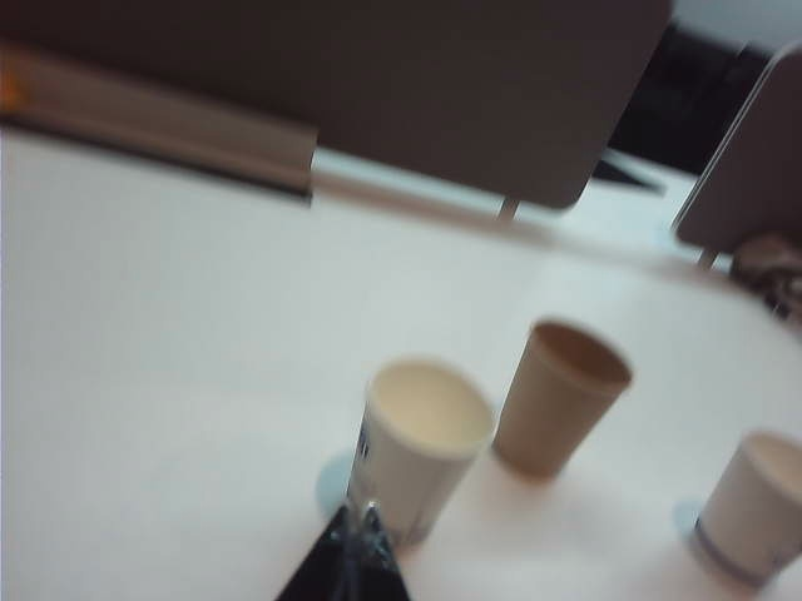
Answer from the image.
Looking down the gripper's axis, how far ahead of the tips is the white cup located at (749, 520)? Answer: 18.6 cm
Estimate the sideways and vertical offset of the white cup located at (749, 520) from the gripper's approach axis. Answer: Right 22.1 cm and down 21.5 cm
